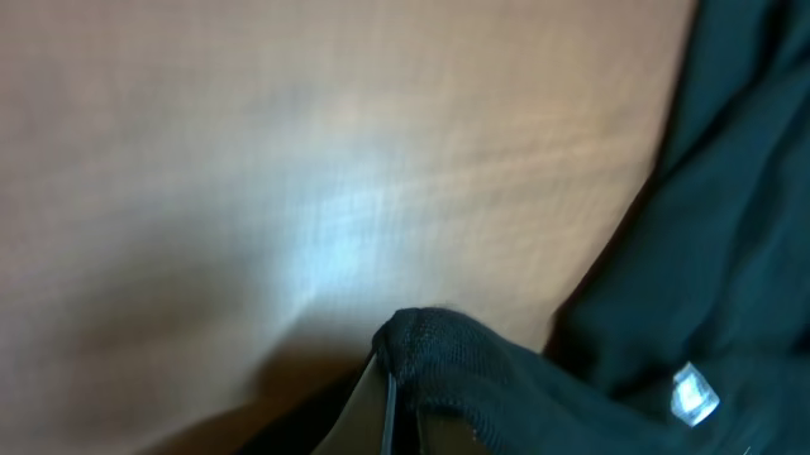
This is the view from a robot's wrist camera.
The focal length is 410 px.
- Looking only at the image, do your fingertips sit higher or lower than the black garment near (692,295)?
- lower
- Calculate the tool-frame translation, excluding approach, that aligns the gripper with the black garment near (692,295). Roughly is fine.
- 145 mm to the right; 48 mm down
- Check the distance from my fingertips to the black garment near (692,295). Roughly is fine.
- ~183 mm
